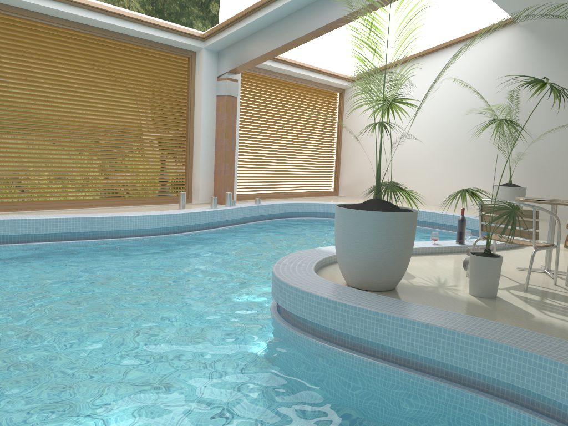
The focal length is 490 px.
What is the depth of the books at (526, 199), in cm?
487.7
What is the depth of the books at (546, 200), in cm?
480.2
